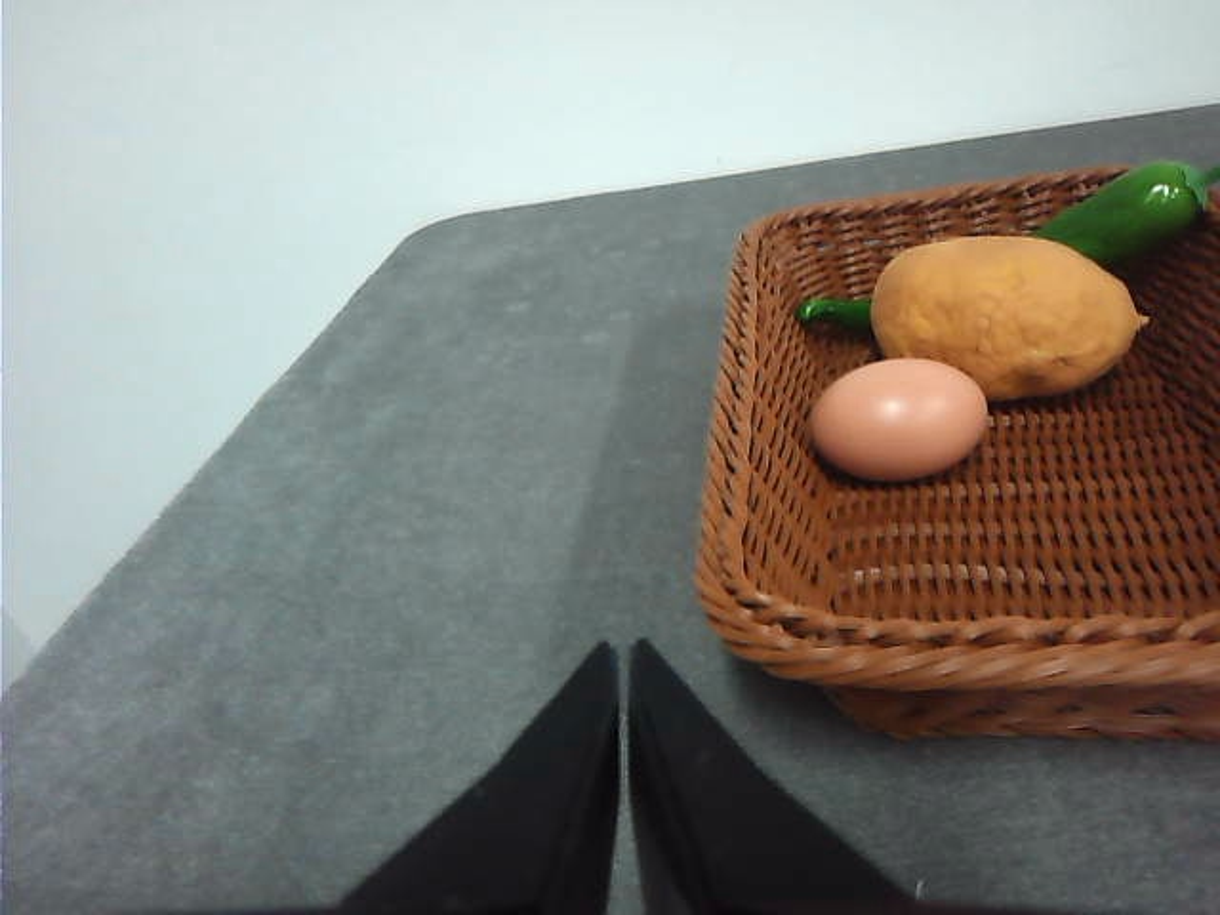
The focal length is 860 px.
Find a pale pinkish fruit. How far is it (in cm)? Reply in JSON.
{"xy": [896, 418], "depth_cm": 29.2}
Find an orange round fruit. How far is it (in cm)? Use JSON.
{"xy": [1005, 315], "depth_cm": 30.7}
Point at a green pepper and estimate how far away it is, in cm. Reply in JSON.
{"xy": [1125, 212], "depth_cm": 34.4}
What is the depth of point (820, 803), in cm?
22.7
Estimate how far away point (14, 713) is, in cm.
31.1
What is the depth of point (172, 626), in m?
0.337
